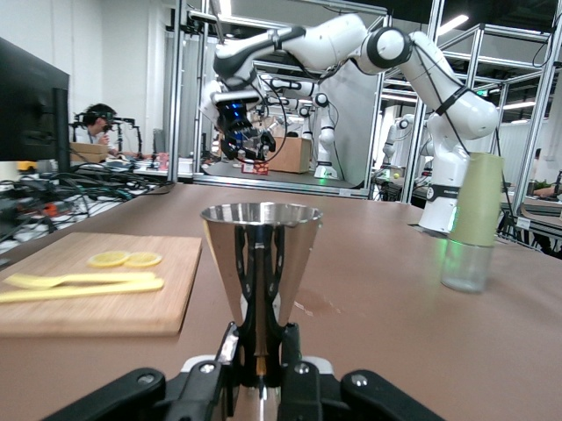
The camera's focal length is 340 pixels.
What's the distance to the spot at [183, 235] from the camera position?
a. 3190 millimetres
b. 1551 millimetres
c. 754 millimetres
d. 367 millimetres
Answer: c
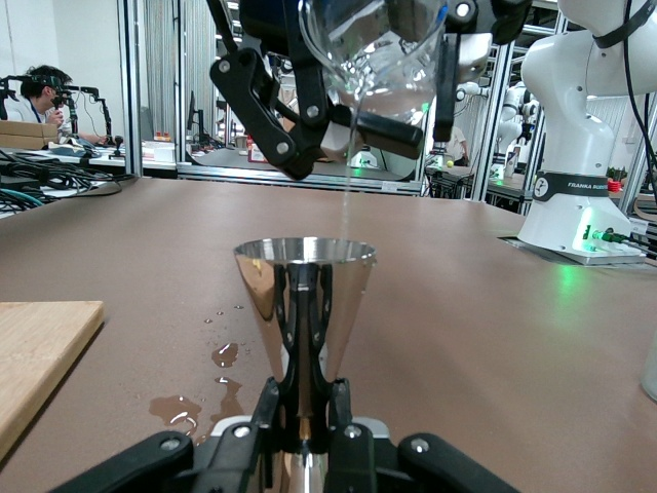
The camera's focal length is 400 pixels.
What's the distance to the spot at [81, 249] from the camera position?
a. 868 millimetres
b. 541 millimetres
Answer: b
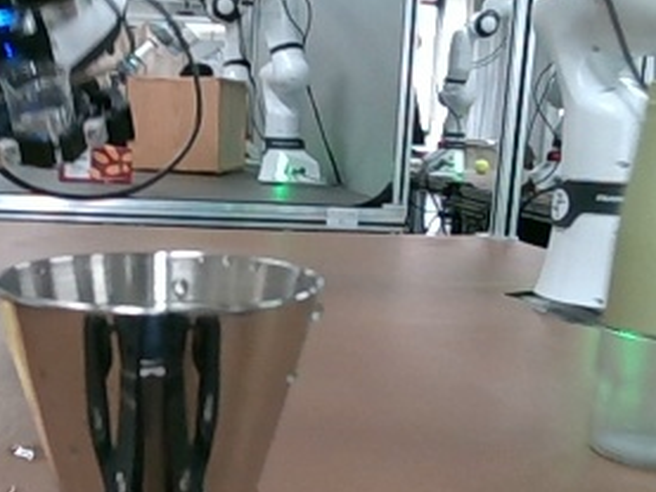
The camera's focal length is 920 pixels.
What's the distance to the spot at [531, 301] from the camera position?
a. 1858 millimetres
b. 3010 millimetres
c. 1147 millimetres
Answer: c
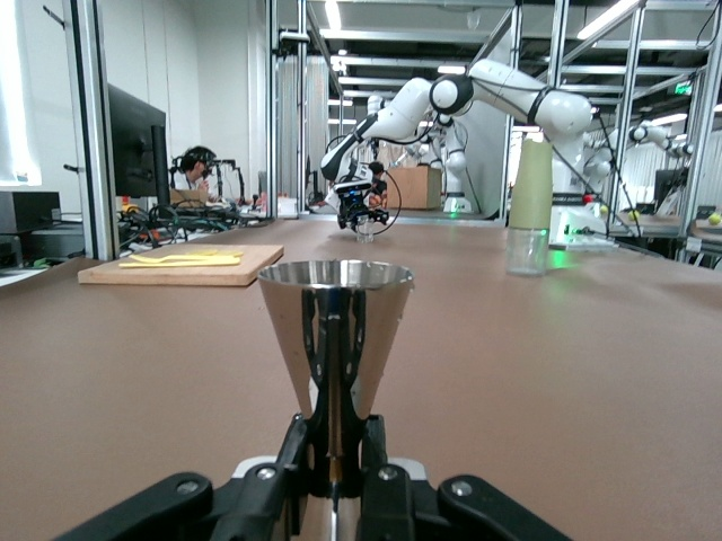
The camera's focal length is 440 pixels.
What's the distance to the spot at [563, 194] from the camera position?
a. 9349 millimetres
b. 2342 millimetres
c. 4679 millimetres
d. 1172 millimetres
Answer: d
